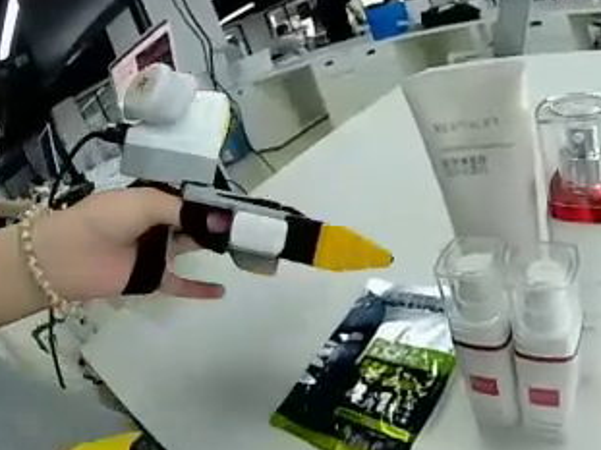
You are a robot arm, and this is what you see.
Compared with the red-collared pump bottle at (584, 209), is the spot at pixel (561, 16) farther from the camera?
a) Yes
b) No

a

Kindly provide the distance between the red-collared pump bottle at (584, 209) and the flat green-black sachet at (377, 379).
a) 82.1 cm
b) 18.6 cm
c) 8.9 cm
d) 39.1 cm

b

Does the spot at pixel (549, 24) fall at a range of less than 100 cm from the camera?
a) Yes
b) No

b

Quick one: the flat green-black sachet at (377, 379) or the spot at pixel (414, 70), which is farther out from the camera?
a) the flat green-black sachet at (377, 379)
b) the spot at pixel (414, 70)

b

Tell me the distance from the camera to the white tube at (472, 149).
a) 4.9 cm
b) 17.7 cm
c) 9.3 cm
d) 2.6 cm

b

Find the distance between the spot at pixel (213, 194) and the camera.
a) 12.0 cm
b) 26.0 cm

b

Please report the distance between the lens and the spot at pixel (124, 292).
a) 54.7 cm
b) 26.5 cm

b

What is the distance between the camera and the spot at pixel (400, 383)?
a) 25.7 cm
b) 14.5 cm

a

